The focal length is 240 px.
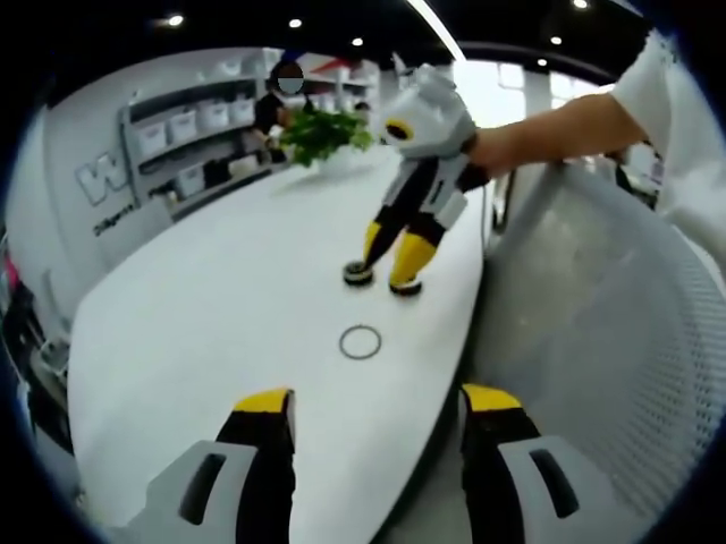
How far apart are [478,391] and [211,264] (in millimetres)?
519

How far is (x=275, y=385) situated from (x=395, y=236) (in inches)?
7.72

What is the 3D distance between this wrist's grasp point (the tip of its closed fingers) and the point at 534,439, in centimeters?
8.2

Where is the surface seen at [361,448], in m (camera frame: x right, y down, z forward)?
(-0.007, 0.134, 0.156)

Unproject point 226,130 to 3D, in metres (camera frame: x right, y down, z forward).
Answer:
(-1.422, -1.458, 1.733)

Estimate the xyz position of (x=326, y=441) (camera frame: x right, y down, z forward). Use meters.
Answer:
(-0.036, 0.133, 0.162)

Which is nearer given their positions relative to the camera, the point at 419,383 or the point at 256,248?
the point at 419,383

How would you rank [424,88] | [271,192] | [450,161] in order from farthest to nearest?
[271,192]
[450,161]
[424,88]

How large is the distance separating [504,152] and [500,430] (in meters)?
0.251

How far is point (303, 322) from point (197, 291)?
0.810ft

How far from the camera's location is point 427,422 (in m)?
0.168

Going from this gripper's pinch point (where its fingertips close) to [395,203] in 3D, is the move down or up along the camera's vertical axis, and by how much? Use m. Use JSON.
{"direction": "up", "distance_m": 0.134}

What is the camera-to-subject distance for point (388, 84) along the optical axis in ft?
12.832

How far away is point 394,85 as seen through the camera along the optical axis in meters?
3.888

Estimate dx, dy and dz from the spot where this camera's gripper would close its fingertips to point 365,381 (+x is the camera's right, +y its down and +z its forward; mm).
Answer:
(-8, 36, 92)

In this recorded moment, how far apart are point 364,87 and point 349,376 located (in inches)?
184.10

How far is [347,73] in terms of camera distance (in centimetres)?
269.0

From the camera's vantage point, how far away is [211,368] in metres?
0.224

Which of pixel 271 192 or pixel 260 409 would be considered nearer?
pixel 260 409

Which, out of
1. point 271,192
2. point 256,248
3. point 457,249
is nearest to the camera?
point 457,249

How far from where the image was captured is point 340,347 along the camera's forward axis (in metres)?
0.243

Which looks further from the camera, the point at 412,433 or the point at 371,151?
the point at 371,151

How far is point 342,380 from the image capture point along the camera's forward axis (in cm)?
21.1

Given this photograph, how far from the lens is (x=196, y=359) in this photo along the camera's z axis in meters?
0.235

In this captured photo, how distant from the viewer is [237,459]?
48 millimetres

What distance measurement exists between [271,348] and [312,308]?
2.89 inches

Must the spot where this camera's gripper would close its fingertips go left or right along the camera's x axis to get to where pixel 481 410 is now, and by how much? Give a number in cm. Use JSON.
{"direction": "right", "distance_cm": 4.1}
